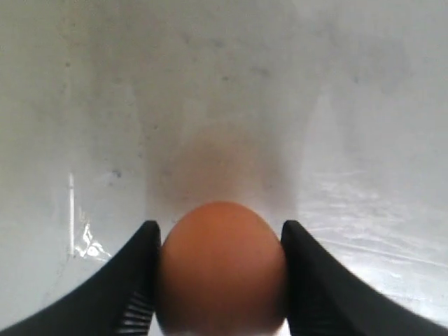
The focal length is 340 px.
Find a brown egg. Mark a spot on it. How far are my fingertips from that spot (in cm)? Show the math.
Where the fingertips would meet: pixel (221, 245), depth ≈ 12.0 cm
Brown egg: pixel (221, 280), depth ≈ 8.9 cm
Ahead = object depth − fingertip depth = 8.9 − 12.0 = -3.1 cm
Right of the fingertips ≈ 0.0 cm
Down from the fingertips ≈ 0.1 cm
Distance = √(ahead² + right² + down²) = √((-3.1)² + 0.0² + 0.1²) = 3.1 cm
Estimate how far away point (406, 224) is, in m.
0.126
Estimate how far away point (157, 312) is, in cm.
9.8
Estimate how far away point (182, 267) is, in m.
0.093
